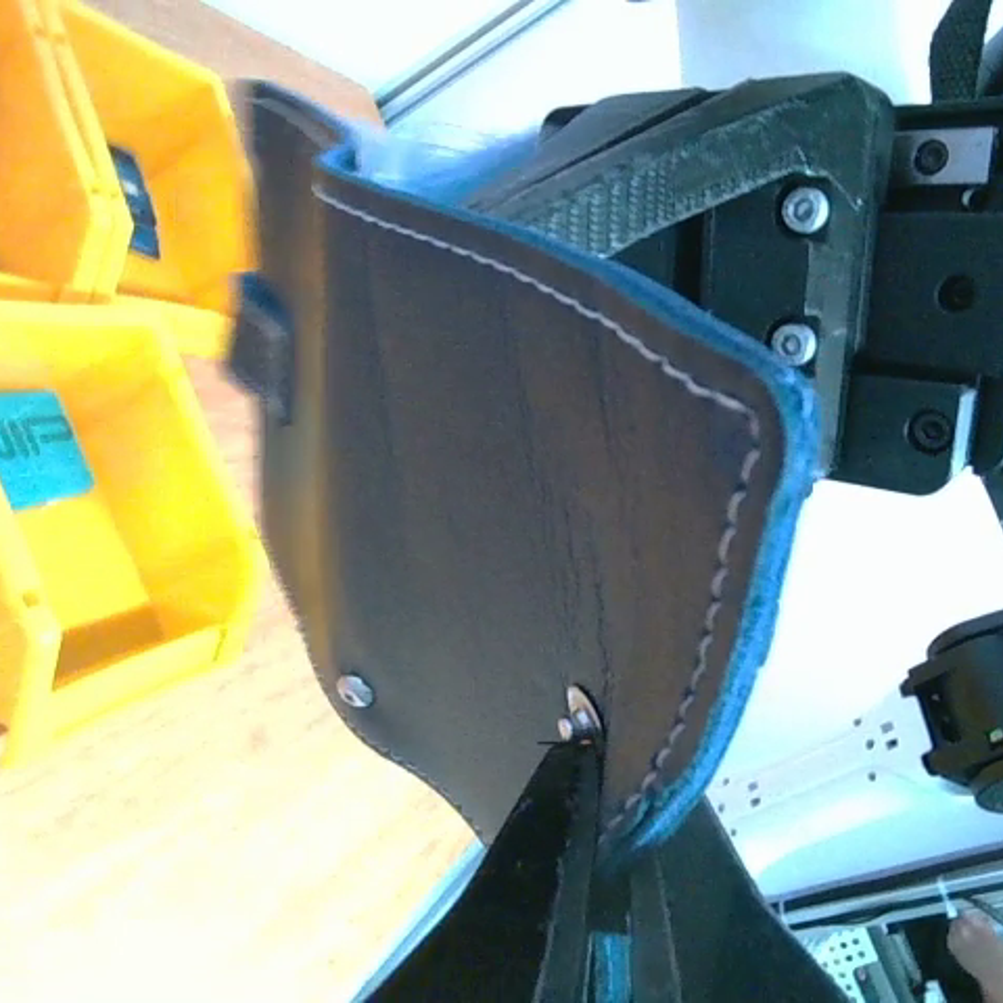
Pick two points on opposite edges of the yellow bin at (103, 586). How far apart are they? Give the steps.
True size ≈ 18.5 cm
Opposite edges: (103, 306), (103, 713)
Apparent size = 713 - 306 = 407 px
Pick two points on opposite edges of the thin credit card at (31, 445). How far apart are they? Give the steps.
True size ≈ 5.7 cm
Opposite edges: (8, 393), (56, 500)
Apparent size = √((56 - 8)² + (500 - 393)²) = 117 px
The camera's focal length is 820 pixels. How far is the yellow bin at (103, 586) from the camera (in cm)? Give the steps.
Depth = focal length × true size / apparent size = 820 × 18.5 / 407 = 37.3 cm
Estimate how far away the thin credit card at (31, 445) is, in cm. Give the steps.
Depth = focal length × true size / apparent size = 820 × 5.7 / 117 = 39.9 cm
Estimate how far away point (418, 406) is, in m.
0.11
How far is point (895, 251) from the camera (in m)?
0.14
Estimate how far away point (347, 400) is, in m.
0.12
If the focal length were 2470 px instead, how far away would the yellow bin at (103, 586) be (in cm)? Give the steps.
Depth = focal length × true size / apparent size = 2470 × 18.5 / 407 = 112.3 cm
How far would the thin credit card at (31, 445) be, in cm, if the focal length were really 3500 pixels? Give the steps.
Depth = focal length × true size / apparent size = 3500 × 5.7 / 117 = 170.5 cm
